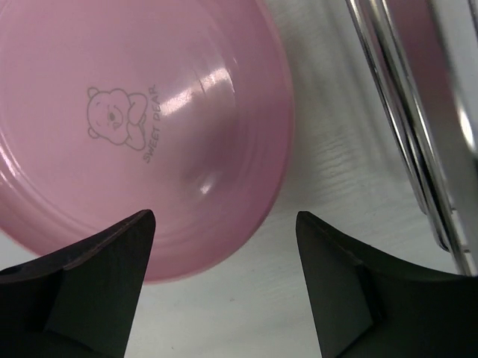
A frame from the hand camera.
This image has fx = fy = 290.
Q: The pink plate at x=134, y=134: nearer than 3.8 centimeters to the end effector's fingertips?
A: nope
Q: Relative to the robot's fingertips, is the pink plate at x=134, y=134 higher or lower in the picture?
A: higher
